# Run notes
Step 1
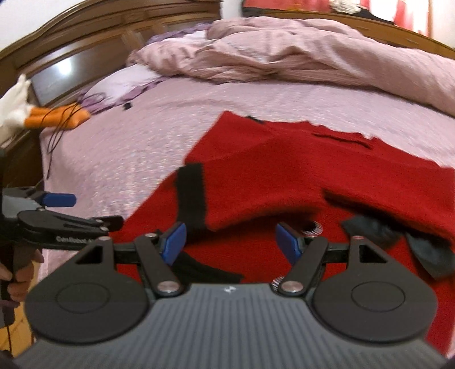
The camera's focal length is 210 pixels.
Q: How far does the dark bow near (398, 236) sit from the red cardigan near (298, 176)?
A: approx. 14.4 centimetres
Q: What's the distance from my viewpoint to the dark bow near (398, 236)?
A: approx. 18.0 centimetres
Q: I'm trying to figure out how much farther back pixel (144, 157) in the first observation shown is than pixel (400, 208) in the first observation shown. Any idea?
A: approx. 18.9 centimetres
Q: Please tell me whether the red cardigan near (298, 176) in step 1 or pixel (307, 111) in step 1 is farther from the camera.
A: pixel (307, 111) in step 1
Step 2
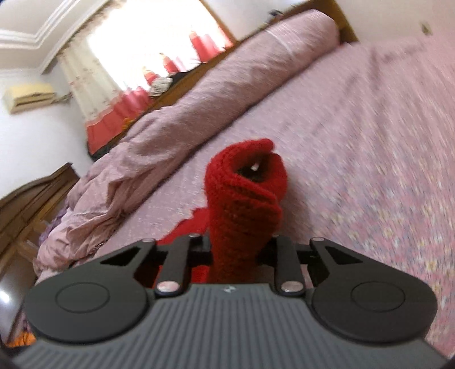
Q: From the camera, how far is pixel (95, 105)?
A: approx. 220.4 centimetres
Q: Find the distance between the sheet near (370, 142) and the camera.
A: approx. 21.4 centimetres
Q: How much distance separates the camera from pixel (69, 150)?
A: approx. 194.2 centimetres
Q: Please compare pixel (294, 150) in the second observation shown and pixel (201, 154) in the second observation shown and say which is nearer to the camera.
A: pixel (294, 150) in the second observation shown
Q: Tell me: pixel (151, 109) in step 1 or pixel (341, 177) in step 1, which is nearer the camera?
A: pixel (341, 177) in step 1
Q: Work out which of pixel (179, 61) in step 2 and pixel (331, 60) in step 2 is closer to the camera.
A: pixel (331, 60) in step 2
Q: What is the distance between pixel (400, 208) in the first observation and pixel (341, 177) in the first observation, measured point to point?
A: approx. 9.0 centimetres
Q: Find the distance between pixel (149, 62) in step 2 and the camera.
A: approx. 223.0 centimetres
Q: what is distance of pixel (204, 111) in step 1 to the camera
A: approx. 50.4 centimetres
